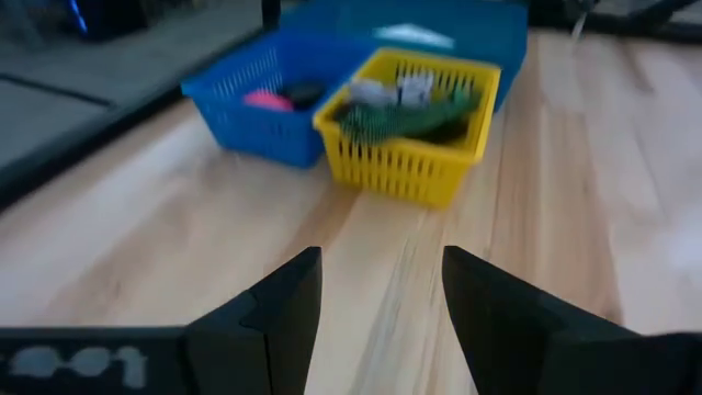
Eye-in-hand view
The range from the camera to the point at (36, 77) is 2.30 meters.
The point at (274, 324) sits 0.06 meters from the camera.
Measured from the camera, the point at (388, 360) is 0.18 meters away.
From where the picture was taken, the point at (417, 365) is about 0.18 meters away.
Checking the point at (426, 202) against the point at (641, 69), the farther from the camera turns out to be the point at (641, 69).
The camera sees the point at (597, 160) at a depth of 0.31 meters.
